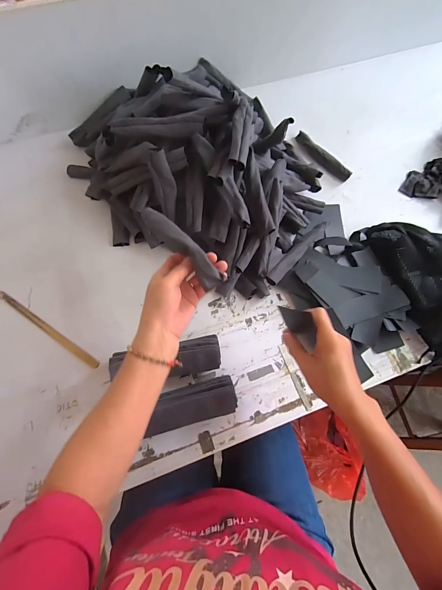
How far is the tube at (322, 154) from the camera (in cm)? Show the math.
Edge pixels: (295, 136), (348, 179)
Physical span ≈ 17.3 cm
Span in pixels = √((348 − 295)² + (179 − 136)²) = 68 px
Focal length ≈ 280 px
Depth = focal length × physical span ÷ span in pixels = 280 × 17.3 ÷ 68 = 71.2 cm
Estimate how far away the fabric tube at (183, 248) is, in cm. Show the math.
Edge pixels: (144, 208), (218, 286)
Physical span ≈ 15.8 cm
Span in pixels = √((218 − 144)² + (286 − 208)²) = 108 px
Depth = focal length × physical span ÷ span in pixels = 280 × 15.8 ÷ 108 = 41.0 cm
